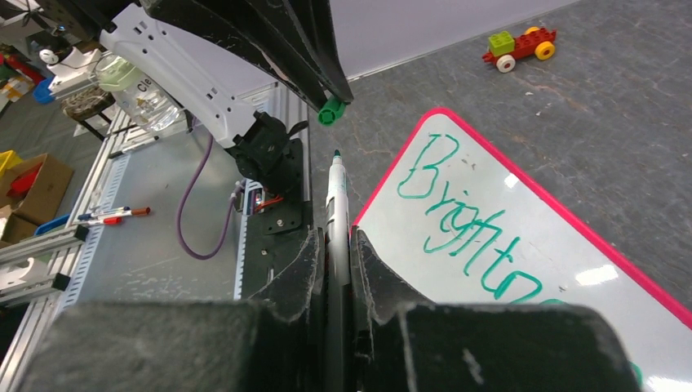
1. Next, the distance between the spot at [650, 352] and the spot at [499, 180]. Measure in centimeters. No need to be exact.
About 13 cm
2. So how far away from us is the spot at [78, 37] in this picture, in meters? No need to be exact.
About 0.40 m
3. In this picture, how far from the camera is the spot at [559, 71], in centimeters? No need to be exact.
About 57 cm
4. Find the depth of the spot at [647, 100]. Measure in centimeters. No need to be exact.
About 49 cm
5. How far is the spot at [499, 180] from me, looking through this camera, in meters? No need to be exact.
About 0.27 m
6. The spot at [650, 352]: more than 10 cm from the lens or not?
Yep
